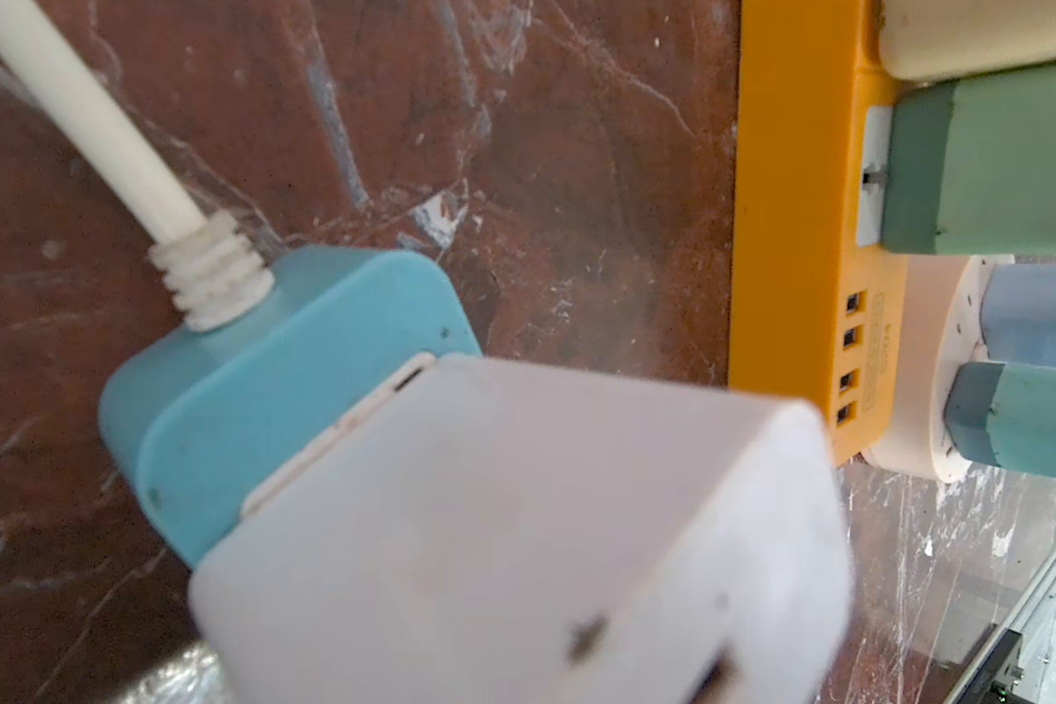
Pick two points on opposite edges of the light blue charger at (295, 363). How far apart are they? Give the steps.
Actual span ≈ 4.3 cm
Edge pixels: (132, 485), (432, 263)
Span in the image = sqrt((432 - 132)^2 + (485 - 263)^2) = 373 px
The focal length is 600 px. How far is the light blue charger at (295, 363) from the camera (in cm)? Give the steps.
Distance from the camera = focal length * actual span / span in the image = 600 * 4.3 / 373 = 6.9 cm
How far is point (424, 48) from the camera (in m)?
0.111
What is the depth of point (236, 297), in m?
0.079
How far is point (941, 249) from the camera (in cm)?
16.2
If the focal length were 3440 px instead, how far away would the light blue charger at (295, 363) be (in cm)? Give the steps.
Distance from the camera = focal length * actual span / span in the image = 3440 * 4.3 / 373 = 39.7 cm
